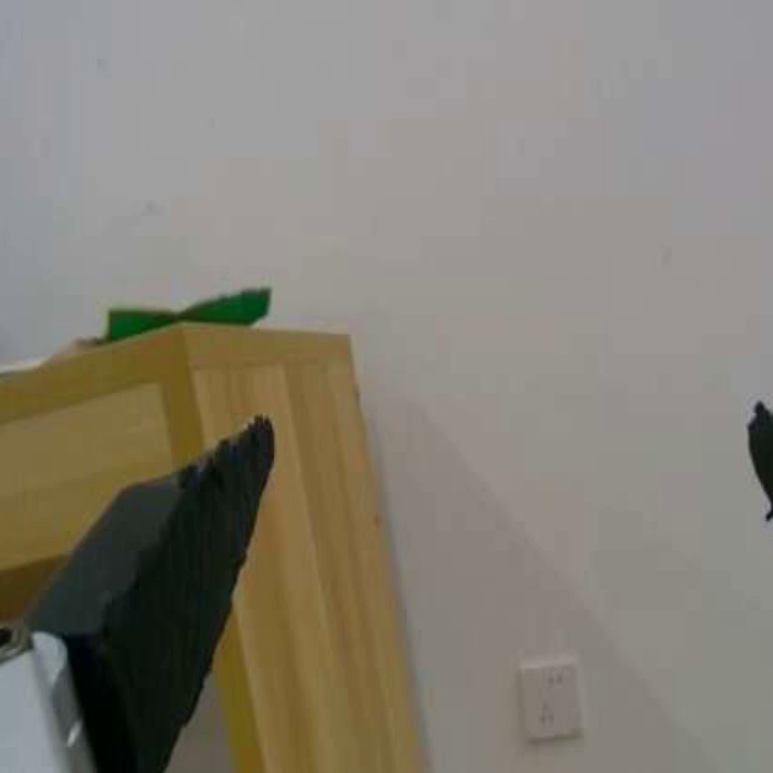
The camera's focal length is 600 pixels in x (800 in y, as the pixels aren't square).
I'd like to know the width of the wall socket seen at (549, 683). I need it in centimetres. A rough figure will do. Approximately 8 cm.
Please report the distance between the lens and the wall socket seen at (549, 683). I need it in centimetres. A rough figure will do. Approximately 87 cm.
